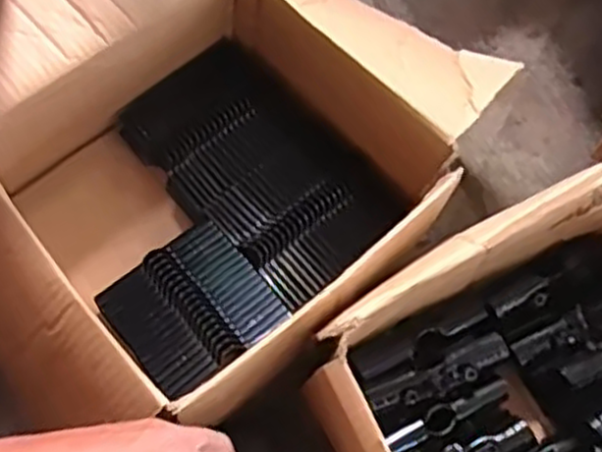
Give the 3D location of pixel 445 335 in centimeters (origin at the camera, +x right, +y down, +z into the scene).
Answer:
(11.7, 8.9, 66.5)

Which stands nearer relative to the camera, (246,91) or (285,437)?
(285,437)

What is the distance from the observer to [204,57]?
762mm

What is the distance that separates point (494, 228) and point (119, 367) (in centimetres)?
32.1

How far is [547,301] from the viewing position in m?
0.689

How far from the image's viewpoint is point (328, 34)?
681 millimetres

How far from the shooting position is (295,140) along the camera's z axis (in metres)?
0.752

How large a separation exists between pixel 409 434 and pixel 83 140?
39.8 cm

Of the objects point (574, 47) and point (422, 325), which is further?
point (574, 47)

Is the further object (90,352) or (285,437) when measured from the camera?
(285,437)

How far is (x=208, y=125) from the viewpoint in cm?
73.4

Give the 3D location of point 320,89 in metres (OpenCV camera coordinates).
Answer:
(0.017, -0.130, 0.706)

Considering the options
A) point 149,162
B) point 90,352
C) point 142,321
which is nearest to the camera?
point 90,352

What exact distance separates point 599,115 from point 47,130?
57.8 centimetres

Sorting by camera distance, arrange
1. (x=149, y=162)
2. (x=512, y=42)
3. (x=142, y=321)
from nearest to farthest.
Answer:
1. (x=142, y=321)
2. (x=149, y=162)
3. (x=512, y=42)

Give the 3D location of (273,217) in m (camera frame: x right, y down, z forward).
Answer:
(-0.028, -0.009, 0.711)

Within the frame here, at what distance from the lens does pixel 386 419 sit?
634mm

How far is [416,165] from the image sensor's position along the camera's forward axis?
0.666 metres

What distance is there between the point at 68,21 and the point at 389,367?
0.414 meters

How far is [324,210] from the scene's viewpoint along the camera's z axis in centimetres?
72.0

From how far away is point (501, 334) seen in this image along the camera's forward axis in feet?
2.190

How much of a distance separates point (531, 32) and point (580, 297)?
1.088 feet

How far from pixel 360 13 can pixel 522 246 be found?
0.275m
